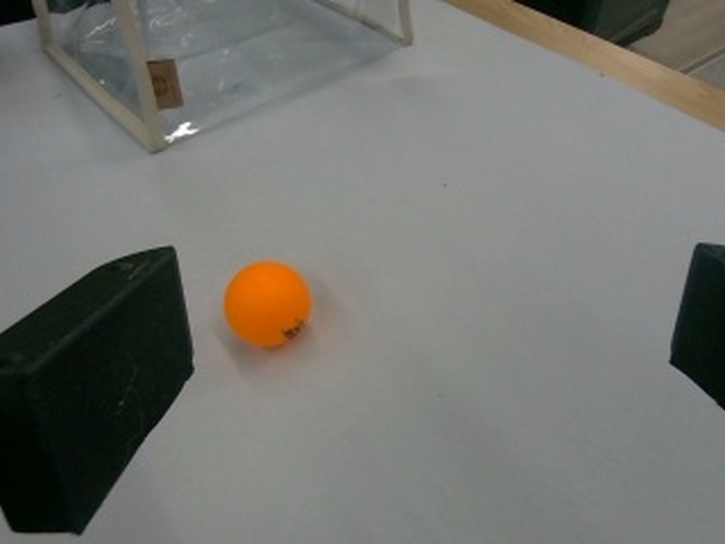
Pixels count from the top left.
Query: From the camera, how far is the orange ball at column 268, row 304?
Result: 22.4 cm.
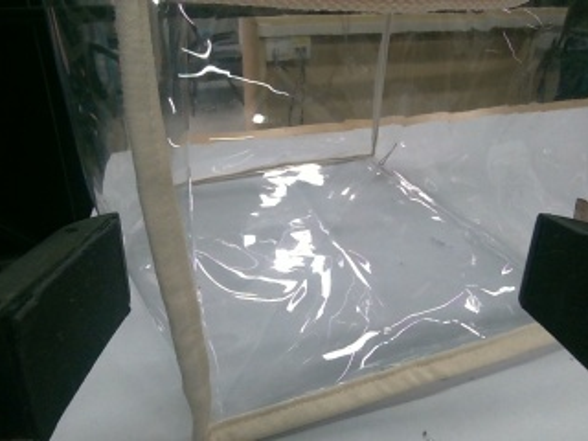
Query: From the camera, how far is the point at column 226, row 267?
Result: 24.5 cm.
